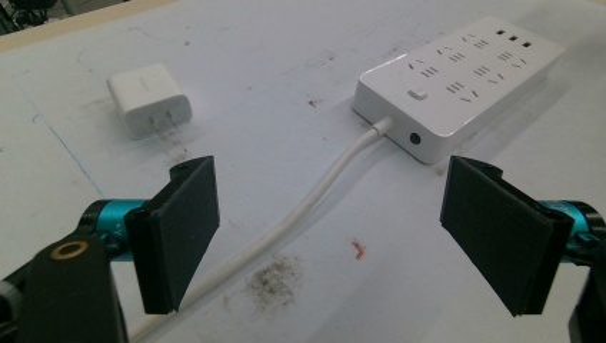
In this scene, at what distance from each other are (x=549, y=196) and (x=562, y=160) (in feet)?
0.154

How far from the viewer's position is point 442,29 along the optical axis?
1.227 ft

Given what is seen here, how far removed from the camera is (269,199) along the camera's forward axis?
20.6 cm

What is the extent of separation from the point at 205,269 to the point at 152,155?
99 mm

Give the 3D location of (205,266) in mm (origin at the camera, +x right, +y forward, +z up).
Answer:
(-55, 174, -53)

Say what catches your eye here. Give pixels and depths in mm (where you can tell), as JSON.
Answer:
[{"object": "strip", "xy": [458, 79], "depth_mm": 256}, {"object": "cord", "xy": [300, 215]}]

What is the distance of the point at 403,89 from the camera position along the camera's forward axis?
24.1cm

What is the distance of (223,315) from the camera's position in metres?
0.159

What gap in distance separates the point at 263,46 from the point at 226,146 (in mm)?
146

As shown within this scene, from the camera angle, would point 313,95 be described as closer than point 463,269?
No

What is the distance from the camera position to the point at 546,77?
1.057 feet

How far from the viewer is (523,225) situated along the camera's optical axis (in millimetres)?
72

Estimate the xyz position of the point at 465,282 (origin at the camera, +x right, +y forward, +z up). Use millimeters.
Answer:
(94, 178, -64)

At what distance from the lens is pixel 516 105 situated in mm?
288

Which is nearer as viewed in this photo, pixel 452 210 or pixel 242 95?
pixel 452 210

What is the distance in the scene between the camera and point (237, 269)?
0.175m

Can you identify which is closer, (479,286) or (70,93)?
(479,286)

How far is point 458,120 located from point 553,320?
0.435 feet
